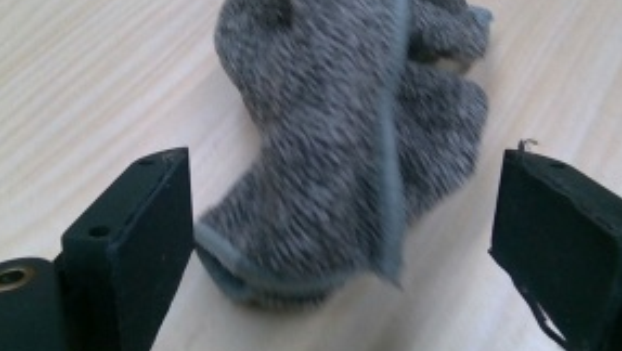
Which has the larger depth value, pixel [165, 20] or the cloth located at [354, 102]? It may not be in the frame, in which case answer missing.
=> Probably pixel [165, 20].
